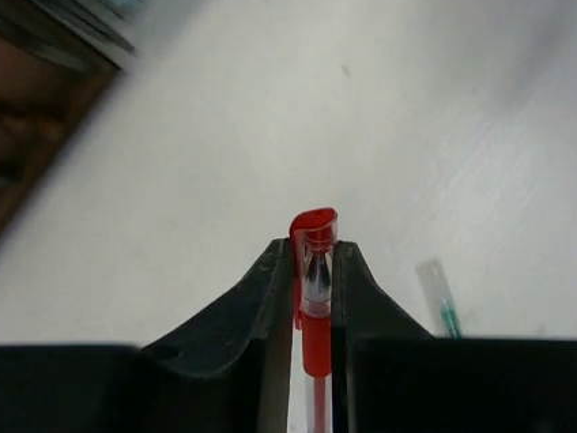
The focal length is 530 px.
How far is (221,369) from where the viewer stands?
58mm

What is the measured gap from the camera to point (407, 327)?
84mm

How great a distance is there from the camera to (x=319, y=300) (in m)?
0.156

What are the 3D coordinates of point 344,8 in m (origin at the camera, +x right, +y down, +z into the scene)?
(0.033, -0.123, 0.308)

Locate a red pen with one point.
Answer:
[316,338]

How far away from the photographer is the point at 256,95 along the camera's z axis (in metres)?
0.316

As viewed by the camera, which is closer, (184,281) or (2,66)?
(2,66)

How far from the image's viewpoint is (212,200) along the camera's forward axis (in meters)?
0.323

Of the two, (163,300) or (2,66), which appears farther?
(163,300)

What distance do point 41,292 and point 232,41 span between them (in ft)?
0.619

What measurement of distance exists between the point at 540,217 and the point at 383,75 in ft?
0.424

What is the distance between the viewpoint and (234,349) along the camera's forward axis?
76 mm

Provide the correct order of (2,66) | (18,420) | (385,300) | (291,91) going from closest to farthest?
(18,420) → (385,300) → (2,66) → (291,91)

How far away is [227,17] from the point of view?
31.3cm

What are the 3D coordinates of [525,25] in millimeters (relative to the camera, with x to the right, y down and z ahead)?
(142, -115, 303)

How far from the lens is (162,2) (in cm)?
31.4

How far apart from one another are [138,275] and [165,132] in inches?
3.43

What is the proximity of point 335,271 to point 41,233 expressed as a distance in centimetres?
26.4
